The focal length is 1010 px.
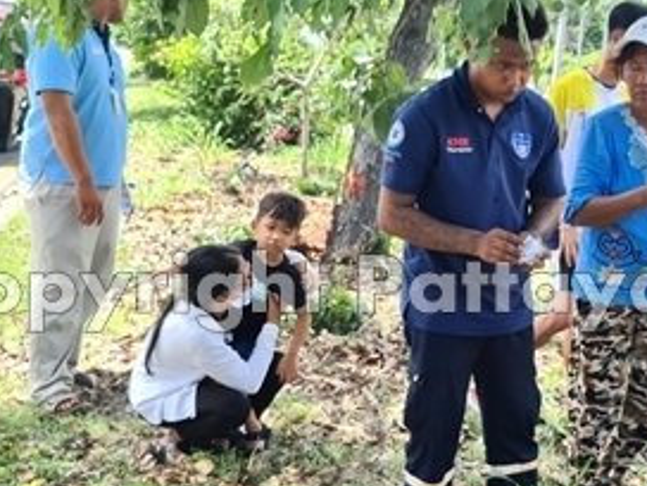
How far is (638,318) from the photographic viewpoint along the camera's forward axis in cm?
323

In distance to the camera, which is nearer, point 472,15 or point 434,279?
point 472,15

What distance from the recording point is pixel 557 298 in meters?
4.48

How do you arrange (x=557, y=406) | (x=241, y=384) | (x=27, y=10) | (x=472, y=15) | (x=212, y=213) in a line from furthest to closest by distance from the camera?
(x=212, y=213)
(x=557, y=406)
(x=241, y=384)
(x=27, y=10)
(x=472, y=15)

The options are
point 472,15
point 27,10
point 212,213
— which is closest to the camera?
point 472,15

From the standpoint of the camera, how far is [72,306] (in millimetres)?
4449

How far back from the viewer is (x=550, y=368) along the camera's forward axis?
5.35m

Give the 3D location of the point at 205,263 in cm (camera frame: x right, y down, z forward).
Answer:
(-43, 8, 382)

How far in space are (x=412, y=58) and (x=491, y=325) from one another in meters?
3.21

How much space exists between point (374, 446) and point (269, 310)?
0.70m

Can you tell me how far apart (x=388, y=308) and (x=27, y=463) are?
9.05 feet

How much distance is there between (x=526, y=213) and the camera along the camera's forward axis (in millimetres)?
3237

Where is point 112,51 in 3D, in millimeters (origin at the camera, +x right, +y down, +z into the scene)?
(-939, -857, 4698)

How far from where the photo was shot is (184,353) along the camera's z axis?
12.6 ft

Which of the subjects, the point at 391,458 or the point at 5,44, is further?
the point at 391,458

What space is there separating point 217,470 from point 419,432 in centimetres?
110

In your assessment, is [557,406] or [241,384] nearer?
[241,384]

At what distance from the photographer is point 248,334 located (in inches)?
161

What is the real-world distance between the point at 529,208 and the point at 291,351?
1286 mm

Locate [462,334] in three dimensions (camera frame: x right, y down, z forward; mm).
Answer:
(415, 273, 2972)

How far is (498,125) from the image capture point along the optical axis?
3022mm

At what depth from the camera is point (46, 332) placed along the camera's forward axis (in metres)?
4.46

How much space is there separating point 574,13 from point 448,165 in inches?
31.6
